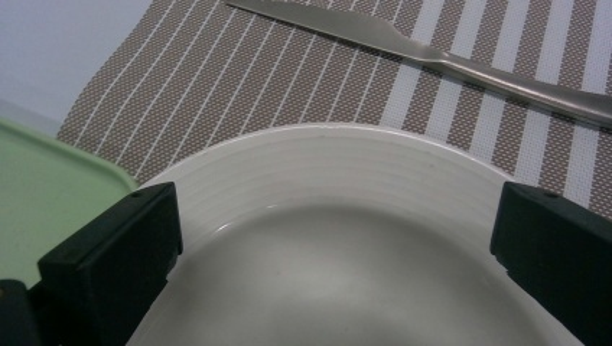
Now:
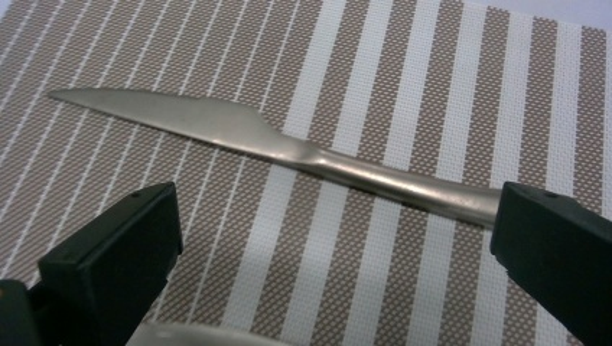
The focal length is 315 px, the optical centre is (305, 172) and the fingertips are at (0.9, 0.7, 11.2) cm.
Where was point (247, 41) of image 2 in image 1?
out of view
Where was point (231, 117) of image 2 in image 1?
[370, 25]
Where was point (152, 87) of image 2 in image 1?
[305, 3]
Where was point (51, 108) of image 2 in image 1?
[227, 12]
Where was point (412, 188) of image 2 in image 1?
[516, 86]
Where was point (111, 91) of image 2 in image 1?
[274, 3]
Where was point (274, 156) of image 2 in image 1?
[406, 55]
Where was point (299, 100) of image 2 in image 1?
[424, 16]
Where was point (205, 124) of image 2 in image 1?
[349, 30]
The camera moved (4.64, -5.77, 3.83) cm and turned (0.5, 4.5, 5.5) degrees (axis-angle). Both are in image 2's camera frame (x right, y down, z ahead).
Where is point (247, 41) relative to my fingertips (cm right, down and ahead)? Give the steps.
Same point in image 1: out of view, so can't triangulate
Estimated depth ≈ 15.0 cm
Right of the camera = (x − centre x) × depth ÷ focal length = (247 − 305) × 15.0 ÷ 315 = -2.8 cm
Down from the camera = (y − centre y) × depth ÷ focal length = (41 − 172) × 15.0 ÷ 315 = -6.2 cm
From the fingertips = (right, down, depth) − fingertips = (-2.8, -6.2, 15.0) − (0.9, 0.7, 11.2) = (-3.7, -6.9, 3.8) cm
If I closed now, would that point be between the fingertips? no
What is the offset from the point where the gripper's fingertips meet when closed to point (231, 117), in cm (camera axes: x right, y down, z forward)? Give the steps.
Same point in image 1: (370, 25)
Lens distortion: small
Without the rotation = (370, 25) rotated by (-0.5, -4.5, -5.5) degrees = (330, 26)
Parallax in x = 330 − 231 = 99 px
Pixels from centre = 330 − 305 = 25 px
Depth = (focal length × move right − pixels from centre × move ahead) ÷ parallax = (315 × 4.64 − 25 × 3.83) ÷ 99 = (1461.6 − 95.75) ÷ 99 = 1365.85 ÷ 99 = 13.8 cm
Right of the camera = (x − centre x) × depth ÷ focal length = (231 − 305) × 13.8 ÷ 315 = -3.2 cm
Down from the camera = (y − centre y) × depth ÷ focal length = (117 − 172) × 13.8 ÷ 315 = -2.4 cm
From the fingertips = (right, down, depth) − fingertips = (-3.2, -2.4, 13.8) − (0.9, 0.7, 11.2) = (-4.1, -3.1, 2.6) cm
If I closed now, would that point be between the fingertips? no
